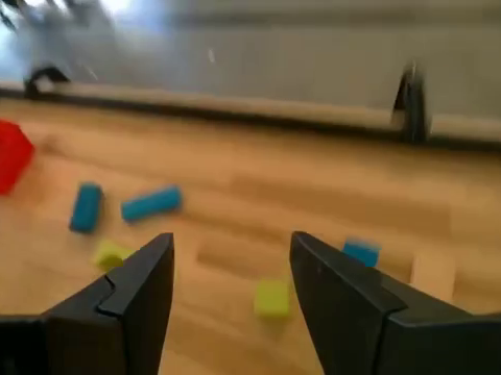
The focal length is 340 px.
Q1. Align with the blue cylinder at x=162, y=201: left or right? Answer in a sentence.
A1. Relative to my fingers, the blue cylinder at x=162, y=201 is on my left.

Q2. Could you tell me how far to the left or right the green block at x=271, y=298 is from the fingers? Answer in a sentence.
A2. The TCP must translate sideways to align with the green block at x=271, y=298, by 0.053 metres right.

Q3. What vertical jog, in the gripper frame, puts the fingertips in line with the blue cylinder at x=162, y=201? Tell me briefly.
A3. Move the gripper 0.105 metres down.

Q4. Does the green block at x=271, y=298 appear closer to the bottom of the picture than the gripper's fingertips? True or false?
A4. True.

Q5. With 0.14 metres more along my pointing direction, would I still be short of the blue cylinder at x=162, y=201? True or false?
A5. true

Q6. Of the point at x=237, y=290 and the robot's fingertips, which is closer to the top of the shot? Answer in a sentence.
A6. The robot's fingertips are nearer the top of the shot than the point at x=237, y=290.

